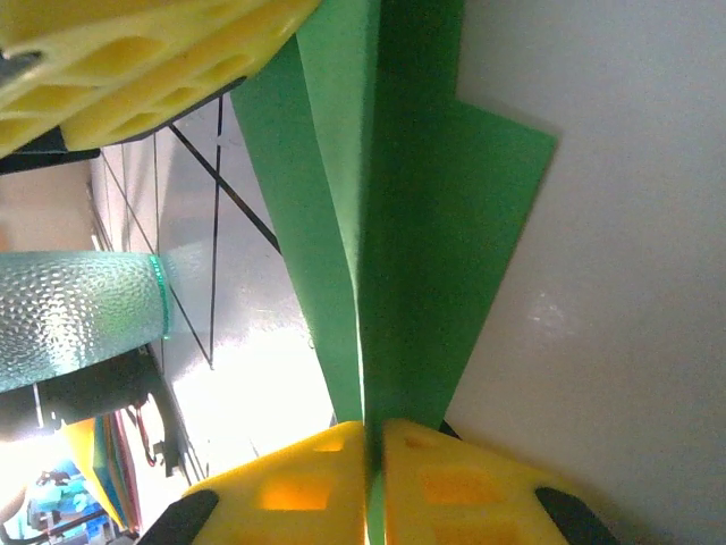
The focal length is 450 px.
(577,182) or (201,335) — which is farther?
(201,335)

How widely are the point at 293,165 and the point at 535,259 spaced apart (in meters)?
0.08

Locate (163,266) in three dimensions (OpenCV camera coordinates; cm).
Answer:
(-12.6, -0.7, 28.2)

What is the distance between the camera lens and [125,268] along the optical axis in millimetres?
267

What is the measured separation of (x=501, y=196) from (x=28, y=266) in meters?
0.26

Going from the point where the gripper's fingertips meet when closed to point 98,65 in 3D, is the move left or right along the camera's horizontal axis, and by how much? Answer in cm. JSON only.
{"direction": "left", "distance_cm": 3.4}

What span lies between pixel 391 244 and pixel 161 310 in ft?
0.76

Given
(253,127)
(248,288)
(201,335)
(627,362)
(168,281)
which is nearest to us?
(627,362)

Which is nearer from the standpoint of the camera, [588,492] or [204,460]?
[588,492]

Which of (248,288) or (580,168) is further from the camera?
(248,288)

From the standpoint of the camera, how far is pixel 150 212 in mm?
288

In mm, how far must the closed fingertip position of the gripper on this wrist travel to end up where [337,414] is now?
31

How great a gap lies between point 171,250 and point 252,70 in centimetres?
19.0

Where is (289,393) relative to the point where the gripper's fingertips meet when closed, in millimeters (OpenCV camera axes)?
(-27, 5, 59)

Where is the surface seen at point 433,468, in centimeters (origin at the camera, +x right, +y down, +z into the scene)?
(1.1, 3.0, 7.0)

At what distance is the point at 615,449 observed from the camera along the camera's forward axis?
2.45 inches

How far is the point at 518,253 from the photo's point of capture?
0.230 ft

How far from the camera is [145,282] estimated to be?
0.27 meters

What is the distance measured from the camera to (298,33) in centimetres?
8.1

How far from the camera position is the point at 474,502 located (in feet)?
0.22

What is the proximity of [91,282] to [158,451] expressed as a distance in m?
0.17

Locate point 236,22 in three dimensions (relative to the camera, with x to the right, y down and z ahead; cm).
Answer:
(-1.8, -3.6, 6.3)

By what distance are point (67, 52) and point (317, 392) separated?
10.7cm

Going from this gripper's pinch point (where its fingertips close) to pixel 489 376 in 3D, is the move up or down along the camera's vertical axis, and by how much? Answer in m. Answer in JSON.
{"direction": "up", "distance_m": 0.017}

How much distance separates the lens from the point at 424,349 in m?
0.09

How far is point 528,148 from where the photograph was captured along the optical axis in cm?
6.5

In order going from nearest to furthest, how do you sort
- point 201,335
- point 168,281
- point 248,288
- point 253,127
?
point 253,127, point 248,288, point 201,335, point 168,281
